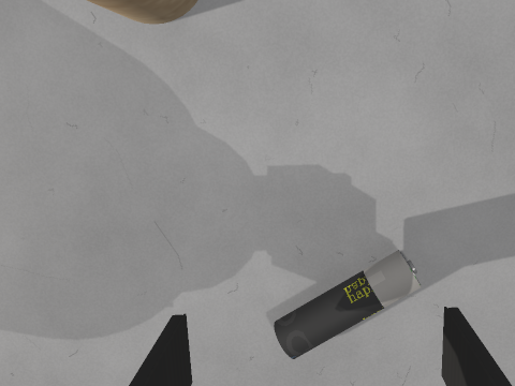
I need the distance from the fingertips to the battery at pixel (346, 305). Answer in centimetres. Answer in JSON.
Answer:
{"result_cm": 2.6}
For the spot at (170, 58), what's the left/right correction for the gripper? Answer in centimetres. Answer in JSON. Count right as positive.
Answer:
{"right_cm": -4.6}
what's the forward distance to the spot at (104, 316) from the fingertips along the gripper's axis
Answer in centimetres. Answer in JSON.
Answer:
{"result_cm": 3.7}
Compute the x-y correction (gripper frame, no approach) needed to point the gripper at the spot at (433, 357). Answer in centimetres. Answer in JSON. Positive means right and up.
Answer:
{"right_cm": 4.4, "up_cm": -2.8}
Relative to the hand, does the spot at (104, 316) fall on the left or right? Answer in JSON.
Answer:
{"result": "left"}
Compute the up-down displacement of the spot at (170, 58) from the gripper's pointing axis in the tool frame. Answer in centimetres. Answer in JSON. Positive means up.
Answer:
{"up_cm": 7.8}
